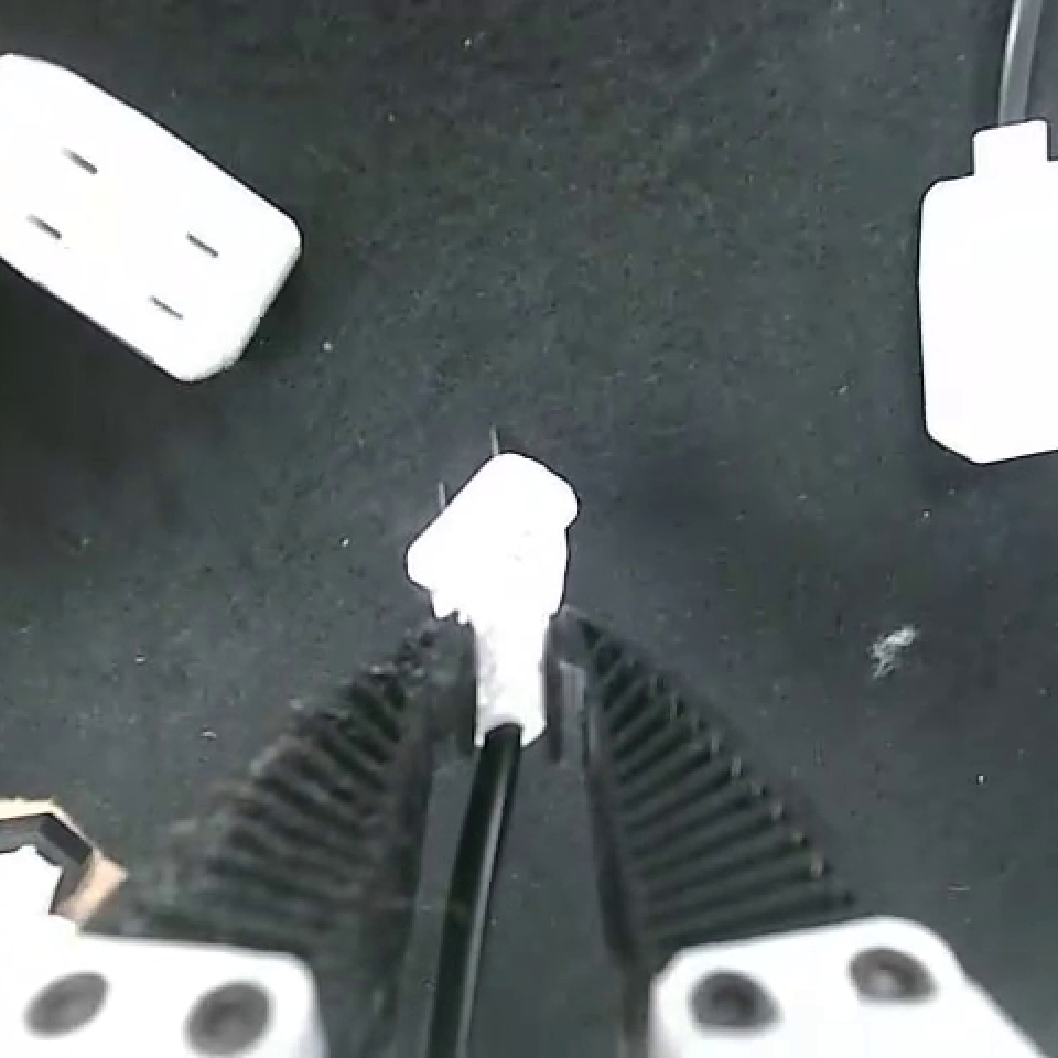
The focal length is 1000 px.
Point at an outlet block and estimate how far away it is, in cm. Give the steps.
Pixel: (115, 210)
Opposite edges: (53, 294), (167, 128)
Size in the image = sqrt((167 - 53)^2 + (294 - 128)^2) = 201 px
Physical size: about 3.2 cm
Depth = focal length * physical size / size in the image = 1000 * 3.2 / 201 = 15.9 cm
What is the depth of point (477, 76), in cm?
17.0
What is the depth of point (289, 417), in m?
0.19
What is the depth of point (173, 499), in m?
0.19
